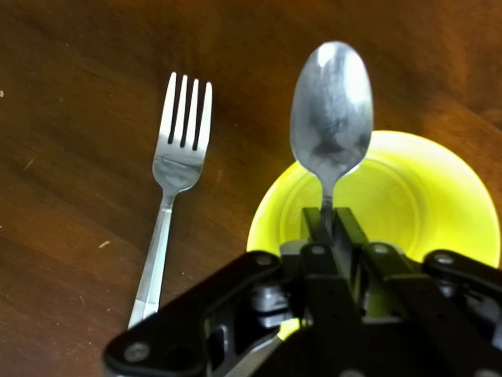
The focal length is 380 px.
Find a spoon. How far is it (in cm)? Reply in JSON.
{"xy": [332, 112], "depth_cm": 15.1}
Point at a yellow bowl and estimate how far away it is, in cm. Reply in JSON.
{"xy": [455, 210], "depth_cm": 20.3}
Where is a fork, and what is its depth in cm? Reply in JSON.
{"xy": [178, 170], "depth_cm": 21.7}
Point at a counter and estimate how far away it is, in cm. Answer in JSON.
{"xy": [52, 235], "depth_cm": 22.7}
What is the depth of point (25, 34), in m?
0.202
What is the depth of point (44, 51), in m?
0.204
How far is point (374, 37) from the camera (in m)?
0.206
